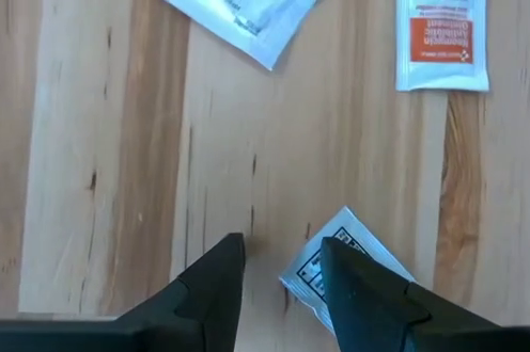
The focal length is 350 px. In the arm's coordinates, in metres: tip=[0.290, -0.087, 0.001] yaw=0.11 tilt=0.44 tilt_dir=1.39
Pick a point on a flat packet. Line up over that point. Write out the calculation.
Flat packet: at (310, 269)
Where the gripper would land: (284, 252)
Gap right in the image ≈ 0.008 m
Gap up in the image ≈ -0.006 m
Image right, in the arm's axes = (cos(yaw), sin(yaw)) = (cos(0.11), sin(0.11)) = (0.994, 0.110)
Image up, in the arm's axes = (-sin(yaw), cos(yaw)) = (-0.110, 0.994)
Move = gap right × image right + gap up × image up = 0.008 × (0.994, 0.110) + (-0.006) × (-0.110, 0.994) = (0.009, -0.005) m
Target = tip + move = (0.290, -0.087) + (0.009, -0.005) = (0.299, -0.092) m
Length of the move = √(0.009² + (-0.005)²) = 0.010 m
Lined up before the move (within 0.02 m)? 0.010 < 0.02, so yes
